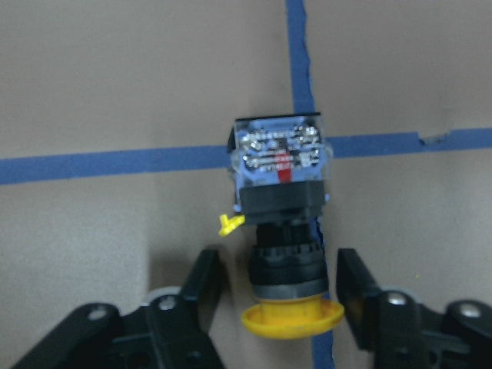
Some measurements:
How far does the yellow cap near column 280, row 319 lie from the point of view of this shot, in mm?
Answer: approximately 125 mm
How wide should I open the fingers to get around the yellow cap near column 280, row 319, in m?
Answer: approximately 0.012 m
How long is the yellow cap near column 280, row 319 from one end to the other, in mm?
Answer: approximately 35 mm
